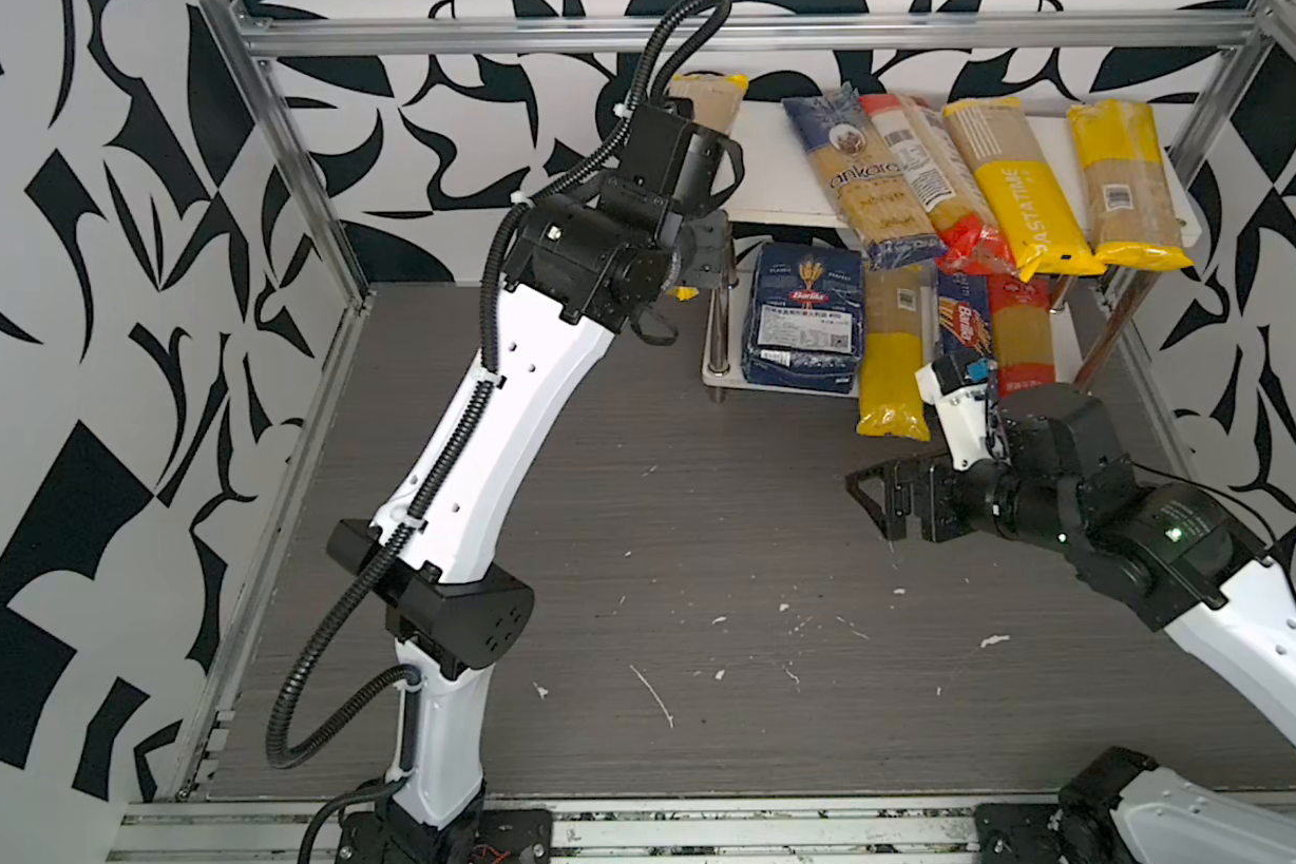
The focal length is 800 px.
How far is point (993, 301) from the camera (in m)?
1.10
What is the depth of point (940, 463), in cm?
62.1
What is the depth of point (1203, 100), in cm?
102.9
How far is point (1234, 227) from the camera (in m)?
1.01
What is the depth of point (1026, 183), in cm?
79.9
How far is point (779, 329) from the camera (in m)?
1.01
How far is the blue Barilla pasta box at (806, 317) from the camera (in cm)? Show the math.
Edge pixels: (746, 312), (867, 322)
True size ≈ 15.3 cm
Size in pixels = √((867 − 746)² + (322 − 312)²) = 121 px
Depth = focal length × true size / size in pixels = 800 × 15.3 / 121 = 101.2 cm
